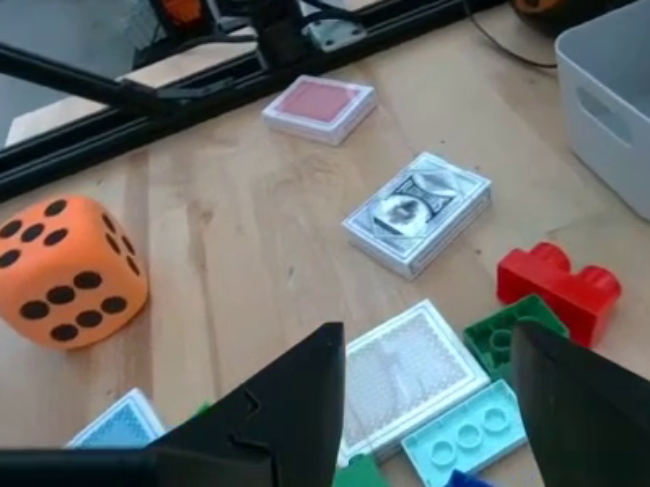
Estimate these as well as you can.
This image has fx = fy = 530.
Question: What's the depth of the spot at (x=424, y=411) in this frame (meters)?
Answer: 0.267 meters.

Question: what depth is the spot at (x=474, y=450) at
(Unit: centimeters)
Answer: 25.2 centimeters.

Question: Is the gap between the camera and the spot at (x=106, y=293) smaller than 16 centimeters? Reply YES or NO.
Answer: NO.

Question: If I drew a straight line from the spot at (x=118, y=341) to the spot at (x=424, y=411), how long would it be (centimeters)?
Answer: 24.0 centimeters.

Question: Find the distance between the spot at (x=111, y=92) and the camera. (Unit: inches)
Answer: 20.9 inches.

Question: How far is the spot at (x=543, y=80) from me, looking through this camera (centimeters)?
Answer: 44.6 centimeters.

